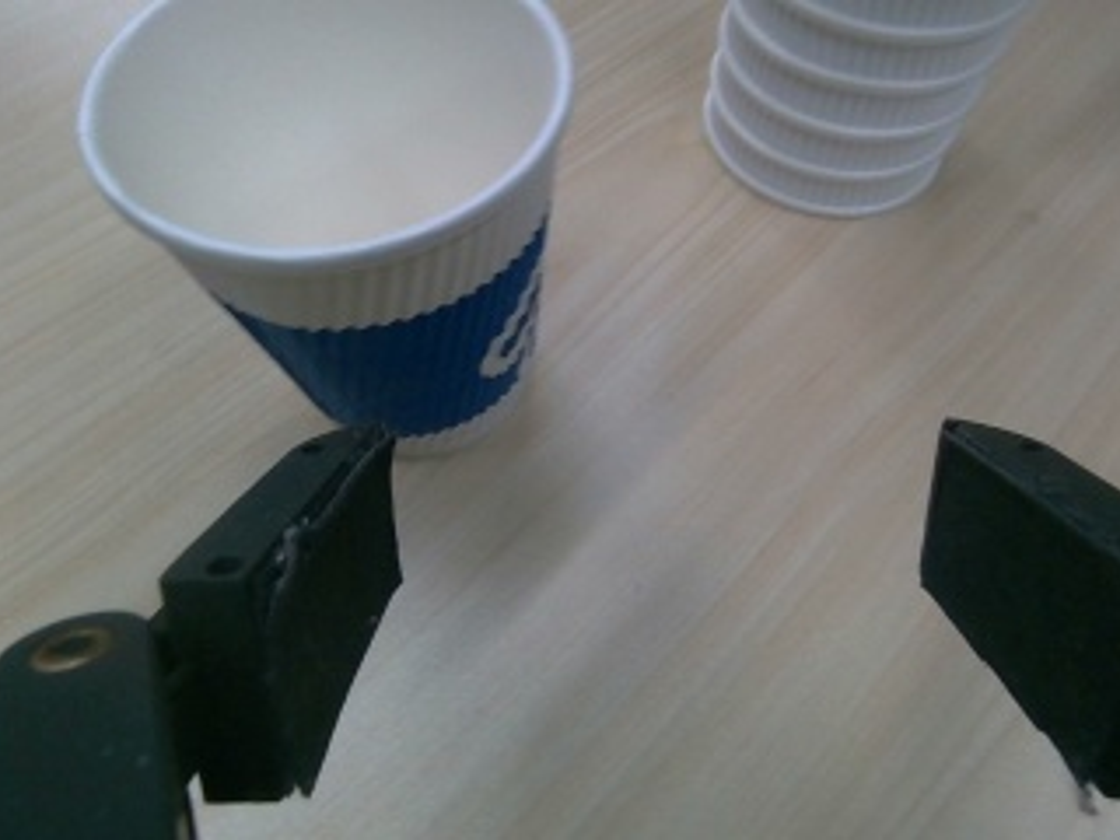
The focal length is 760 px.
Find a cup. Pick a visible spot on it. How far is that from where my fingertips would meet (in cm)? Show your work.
Where the fingertips would meet: pixel (657, 463), depth ≈ 11.2 cm
Cup: pixel (316, 134), depth ≈ 16.0 cm
Forward = object depth − fingertip depth = 16.0 − 11.2 = 4.8 cm
Right of the fingertips ≈ -6.7 cm
Down from the fingertips ≈ -6.7 cm
Straight-line distance = √(forward² + right² + down²) = √(4.8² + (-6.7)² + (-6.7)²) = 10.6 cm
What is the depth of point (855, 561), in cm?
18.1
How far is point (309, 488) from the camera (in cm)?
8.0
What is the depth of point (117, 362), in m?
0.20
